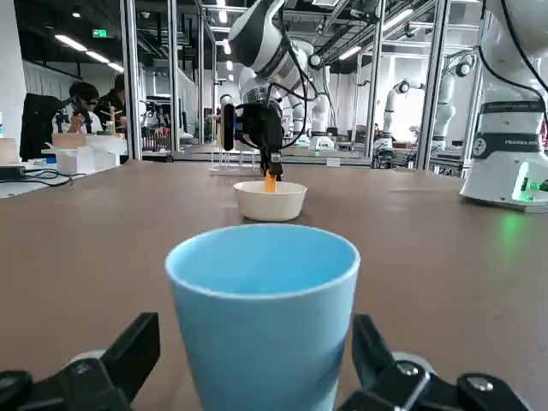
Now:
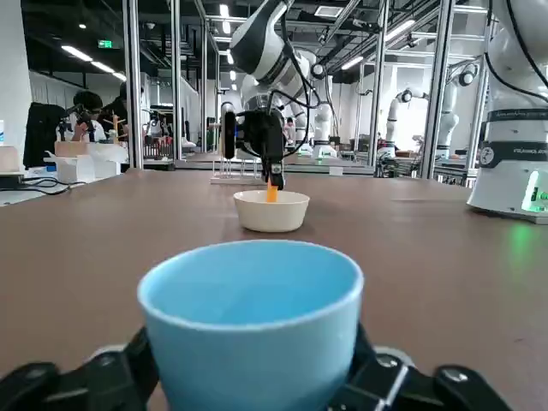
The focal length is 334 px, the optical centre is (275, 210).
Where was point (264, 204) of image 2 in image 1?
[263, 194]
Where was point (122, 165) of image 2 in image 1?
[121, 157]
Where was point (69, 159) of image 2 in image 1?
[69, 151]
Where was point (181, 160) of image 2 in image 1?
[179, 152]
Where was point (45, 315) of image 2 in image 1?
[62, 297]
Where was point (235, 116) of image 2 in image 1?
[235, 108]
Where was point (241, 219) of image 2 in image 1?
[241, 209]
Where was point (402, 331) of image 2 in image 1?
[392, 310]
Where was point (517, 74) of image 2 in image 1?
[509, 67]
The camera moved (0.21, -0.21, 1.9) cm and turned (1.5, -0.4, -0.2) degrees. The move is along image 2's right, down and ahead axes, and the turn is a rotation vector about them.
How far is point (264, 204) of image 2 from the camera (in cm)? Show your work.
Same point in image 1: (263, 194)
Lens distortion: small
With the camera's turn undone = (263, 194) rotated by (-1.5, 0.4, 0.2) degrees = (265, 203)
Parallax in x = 265 - 264 = 1 px, too small to triangulate
Estimated depth ≈ 47.0 cm
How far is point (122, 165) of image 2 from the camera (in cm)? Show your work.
Same point in image 1: (121, 157)
Lens distortion: small
With the camera's turn undone = (121, 157) rotated by (-1.5, 0.4, 0.2) degrees = (125, 166)
Parallax in x = 125 - 122 = 3 px, too small to triangulate
Estimated depth ≈ 123.0 cm
